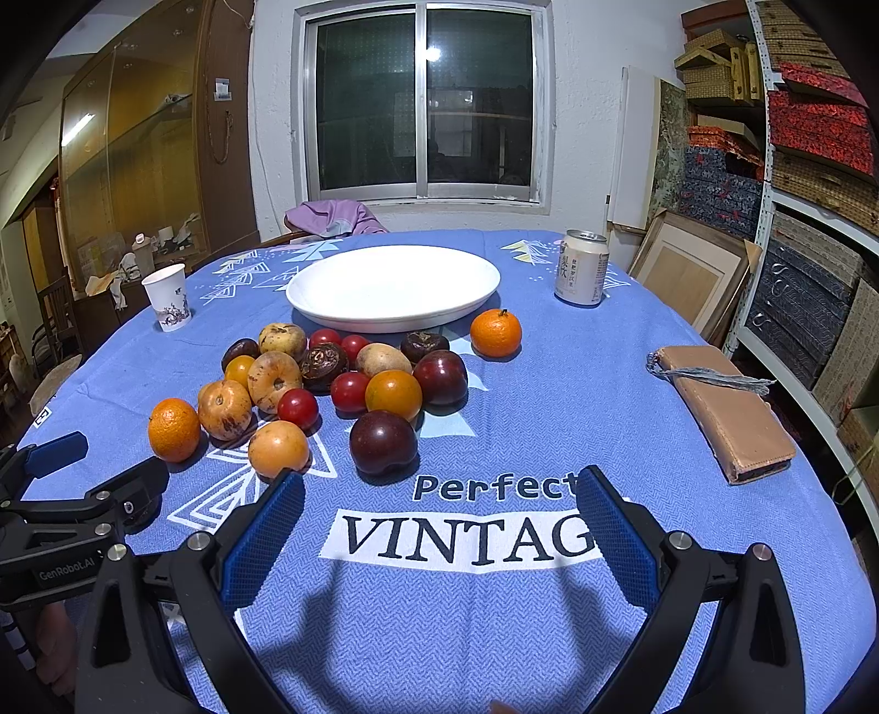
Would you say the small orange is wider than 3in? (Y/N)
N
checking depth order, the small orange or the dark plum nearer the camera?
The dark plum is nearer.
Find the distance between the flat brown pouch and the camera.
I'd estimate 8.2in.
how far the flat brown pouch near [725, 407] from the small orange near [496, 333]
Approximately 8.5in.
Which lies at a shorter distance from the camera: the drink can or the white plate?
I'd say the drink can.
